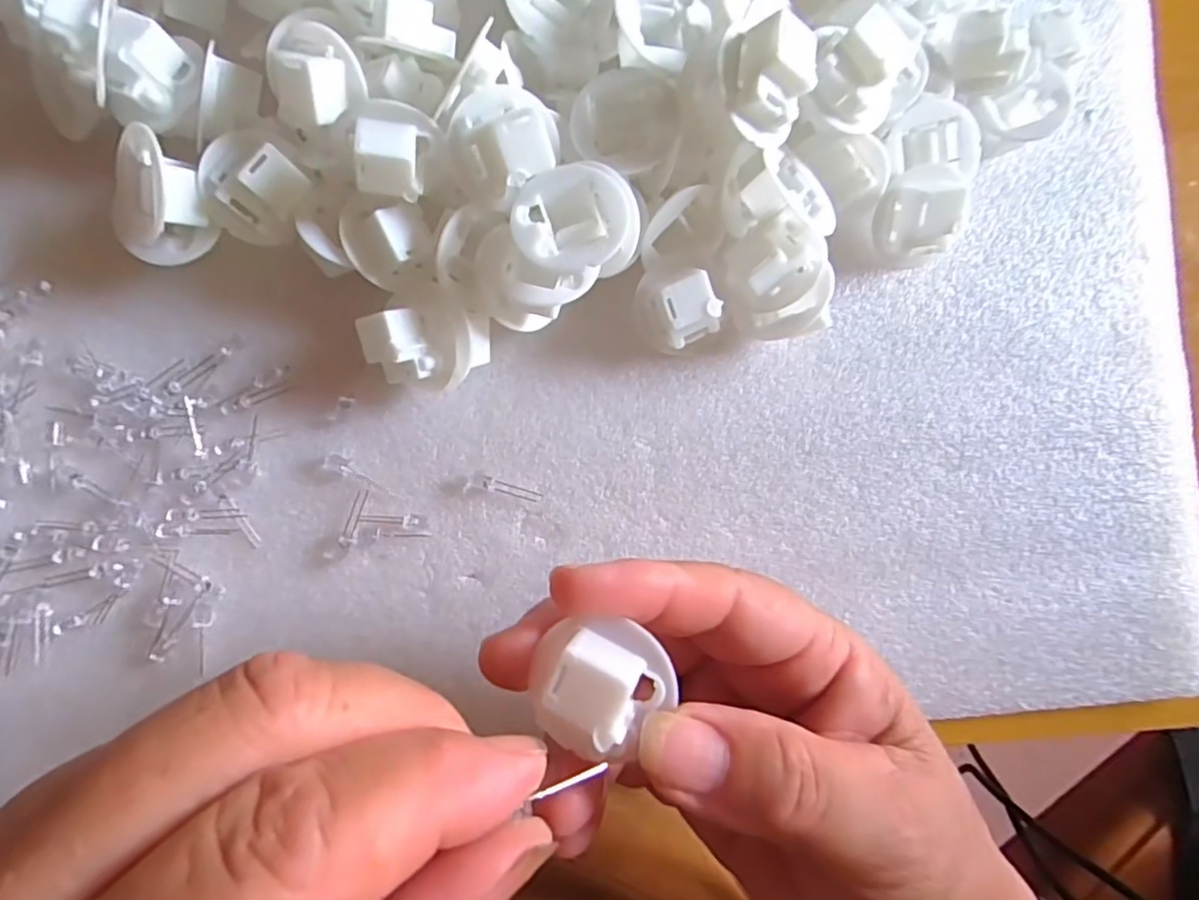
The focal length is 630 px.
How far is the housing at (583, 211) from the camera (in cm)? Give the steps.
Edges: (509, 222), (641, 222)
Physical size ≈ 3.9 cm
Apparent size = 641 - 509 = 132 px
Distance from the camera = focal length · physical size / apparent size = 630 · 3.9 / 132 = 18.6 cm
